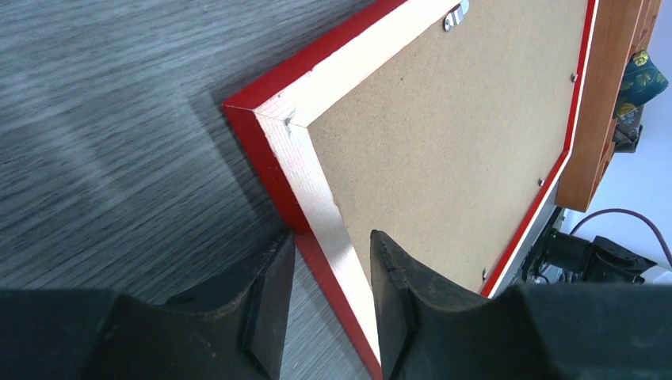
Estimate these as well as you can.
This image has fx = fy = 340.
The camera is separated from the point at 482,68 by 23.6 centimetres.
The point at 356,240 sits 17.5 centimetres from the camera.
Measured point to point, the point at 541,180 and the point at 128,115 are 48.1 centimetres apart.
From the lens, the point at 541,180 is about 44.6 centimetres away.
